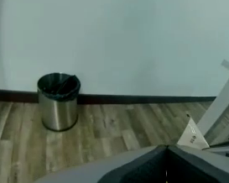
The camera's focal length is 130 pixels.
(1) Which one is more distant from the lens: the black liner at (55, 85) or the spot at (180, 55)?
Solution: The spot at (180, 55).
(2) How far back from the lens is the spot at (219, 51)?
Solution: 110.0 cm.
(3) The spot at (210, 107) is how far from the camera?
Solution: 34.4 cm.
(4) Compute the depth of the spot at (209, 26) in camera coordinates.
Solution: 88.5 cm.
